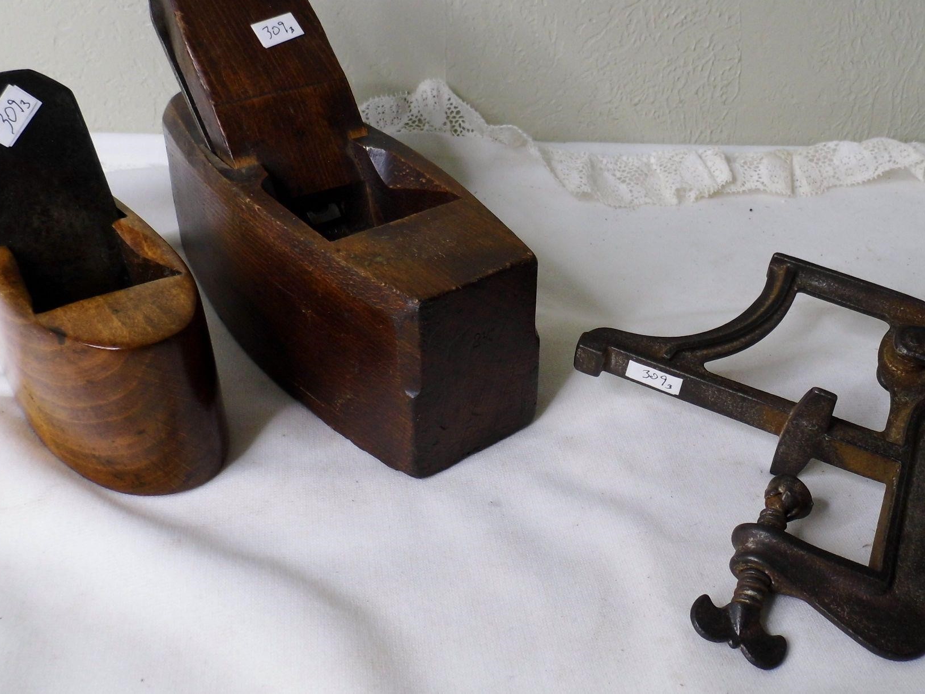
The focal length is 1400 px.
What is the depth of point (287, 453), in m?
0.484
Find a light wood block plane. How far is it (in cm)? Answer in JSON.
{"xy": [82, 293], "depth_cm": 46.9}
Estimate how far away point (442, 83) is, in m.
0.621
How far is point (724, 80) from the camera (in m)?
0.639
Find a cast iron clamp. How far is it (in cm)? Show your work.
Location: (807, 432)
Opposite edges: (793, 258), (887, 655)
Apparent span = sqrt((887 - 793)**2 + (655 - 258)**2) = 408 px
Real span ~ 13.4 cm
Depth = focal length * real span / apparent span = 1400 * 13.4 / 408 = 46.0 cm
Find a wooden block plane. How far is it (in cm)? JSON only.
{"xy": [337, 228], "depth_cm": 51.6}
